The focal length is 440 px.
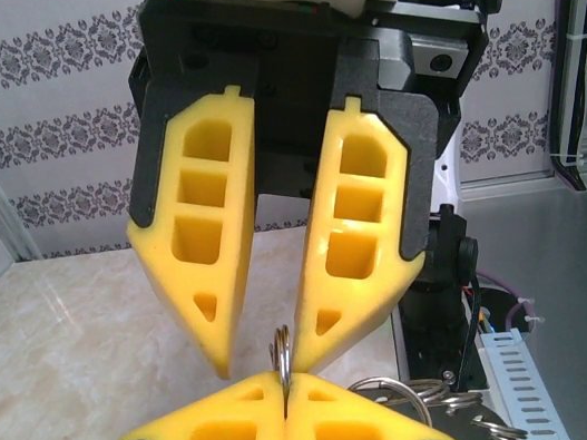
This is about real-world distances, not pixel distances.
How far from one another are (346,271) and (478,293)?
0.371 m

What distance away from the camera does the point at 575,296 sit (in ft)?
1.604

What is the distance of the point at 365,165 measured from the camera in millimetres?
108

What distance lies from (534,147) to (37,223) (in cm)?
93.4

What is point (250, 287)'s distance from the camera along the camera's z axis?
2.037ft

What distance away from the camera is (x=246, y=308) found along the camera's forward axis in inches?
23.00

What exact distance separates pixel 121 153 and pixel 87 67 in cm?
15.1

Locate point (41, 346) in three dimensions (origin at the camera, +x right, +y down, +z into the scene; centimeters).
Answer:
(-35.8, 18.0, 60.2)

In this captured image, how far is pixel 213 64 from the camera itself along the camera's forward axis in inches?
4.35

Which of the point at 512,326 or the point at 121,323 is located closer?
the point at 512,326

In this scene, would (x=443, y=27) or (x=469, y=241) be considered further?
(x=469, y=241)

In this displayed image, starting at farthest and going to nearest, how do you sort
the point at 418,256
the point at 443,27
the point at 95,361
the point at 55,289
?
1. the point at 55,289
2. the point at 95,361
3. the point at 443,27
4. the point at 418,256

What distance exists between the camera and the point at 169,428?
0.067 meters

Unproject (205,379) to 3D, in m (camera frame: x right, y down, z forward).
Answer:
(-0.101, 0.183, 0.493)

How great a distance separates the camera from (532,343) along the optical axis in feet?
1.465

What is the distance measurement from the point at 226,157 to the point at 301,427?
0.066 metres

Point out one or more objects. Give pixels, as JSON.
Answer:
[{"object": "keyring", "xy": [283, 353]}]

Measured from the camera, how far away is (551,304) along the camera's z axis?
0.486 m
